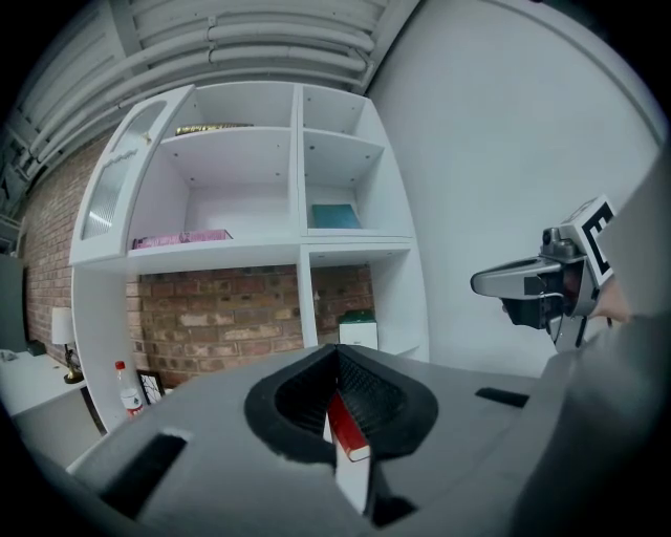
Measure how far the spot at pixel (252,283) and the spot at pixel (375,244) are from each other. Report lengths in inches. 17.9
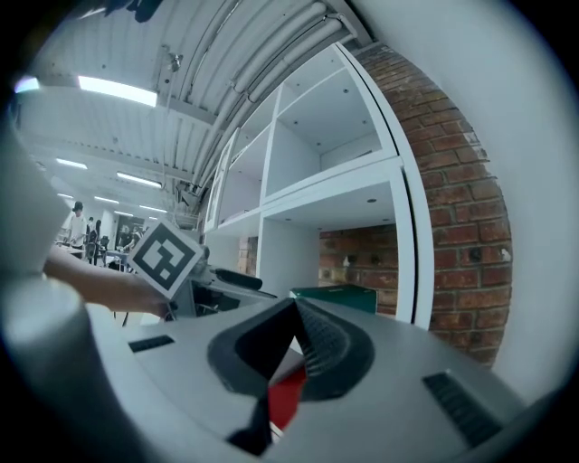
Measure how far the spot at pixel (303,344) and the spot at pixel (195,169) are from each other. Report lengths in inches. 114.7
